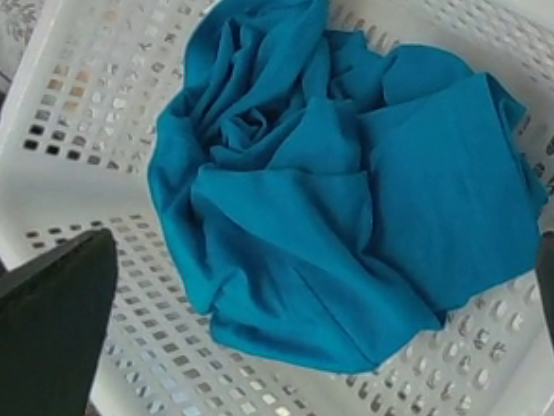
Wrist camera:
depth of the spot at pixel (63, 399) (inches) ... 4.9
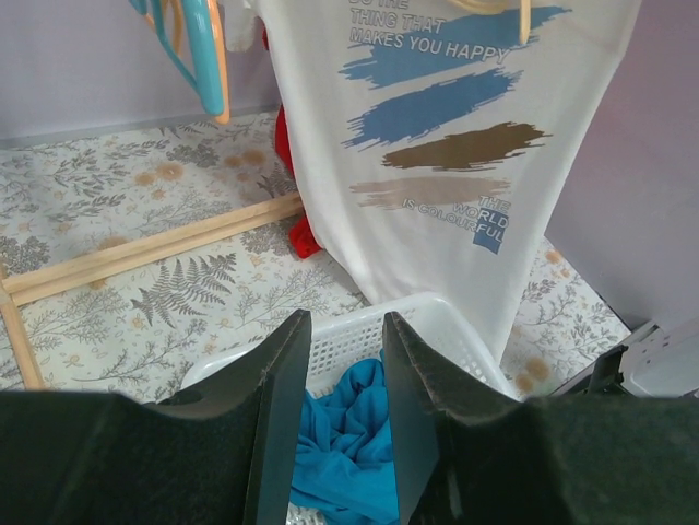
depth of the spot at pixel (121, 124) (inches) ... 28.5
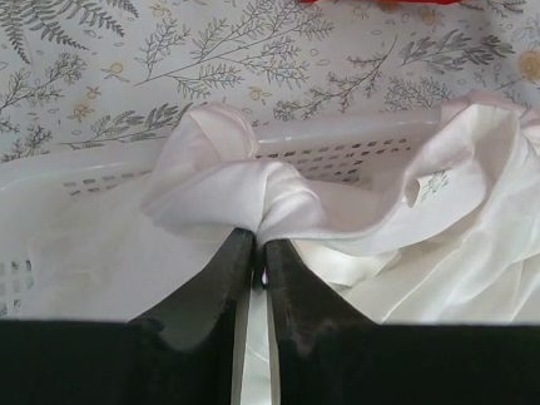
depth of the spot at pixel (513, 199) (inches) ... 9.8
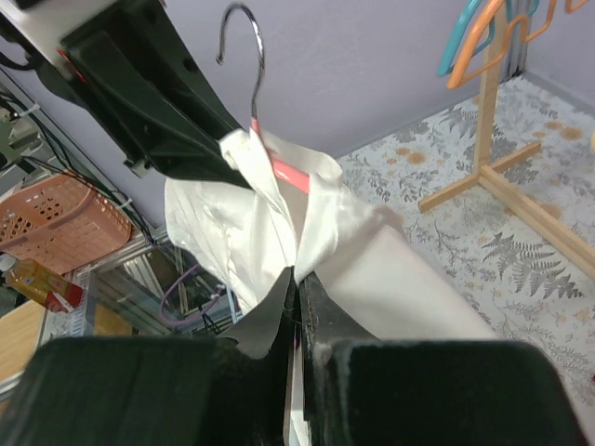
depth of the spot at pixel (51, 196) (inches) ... 37.4
